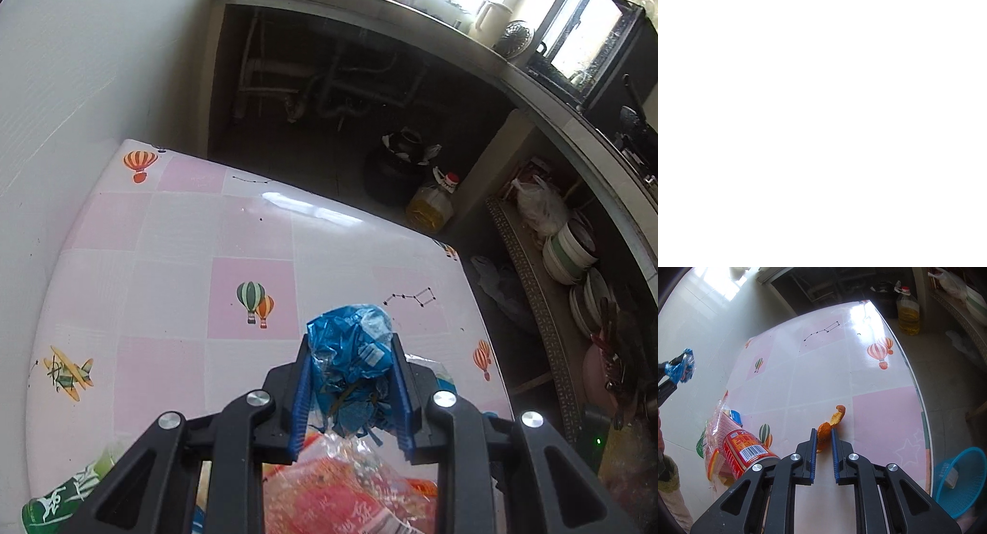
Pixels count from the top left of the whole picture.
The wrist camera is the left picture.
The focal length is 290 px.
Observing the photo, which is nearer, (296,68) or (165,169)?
(165,169)

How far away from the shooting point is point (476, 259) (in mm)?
1169

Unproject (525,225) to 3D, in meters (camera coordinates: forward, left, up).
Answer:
(0.823, -0.655, 0.145)

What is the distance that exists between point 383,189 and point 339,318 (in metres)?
1.09

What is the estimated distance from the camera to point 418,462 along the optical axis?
0.06 meters

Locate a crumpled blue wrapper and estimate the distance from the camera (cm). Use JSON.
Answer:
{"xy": [350, 348], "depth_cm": 11.5}

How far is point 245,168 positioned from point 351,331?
3.798 feet

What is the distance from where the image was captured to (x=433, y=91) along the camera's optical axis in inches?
41.63

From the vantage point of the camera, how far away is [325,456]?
0.567ft

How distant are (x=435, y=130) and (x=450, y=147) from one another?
11.6cm

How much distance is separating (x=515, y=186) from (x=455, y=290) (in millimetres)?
597

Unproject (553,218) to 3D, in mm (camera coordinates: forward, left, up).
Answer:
(723, -706, 159)

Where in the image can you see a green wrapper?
[59, 500]

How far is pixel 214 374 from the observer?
0.845 feet

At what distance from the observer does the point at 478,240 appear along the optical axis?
1.10 metres

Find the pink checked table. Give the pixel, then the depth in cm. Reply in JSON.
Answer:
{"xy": [154, 287], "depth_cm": 28.6}

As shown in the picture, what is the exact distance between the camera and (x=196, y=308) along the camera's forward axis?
0.29 meters

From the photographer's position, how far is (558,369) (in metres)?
0.55

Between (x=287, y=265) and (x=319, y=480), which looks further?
(x=287, y=265)
